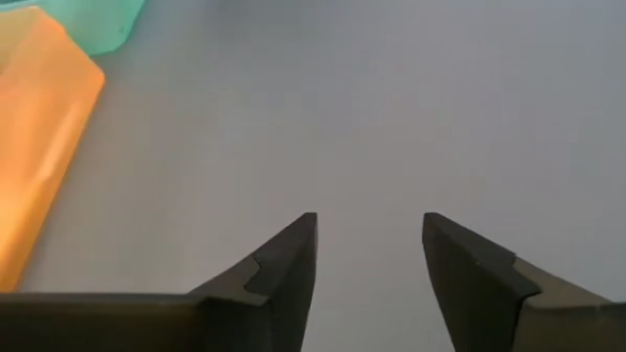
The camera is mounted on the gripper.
Q: how to center the jaws on the orange tray seen at column 52, row 80? left or right, up or down, how much
Tell me briefly.
A: Roughly 232 mm left and 30 mm up.
Q: Along the gripper's pointing direction, would the orange tray seen at column 52, row 80 lie beyond a 380 mm advance? Write 1 for yes and 0 for no.
A: 0
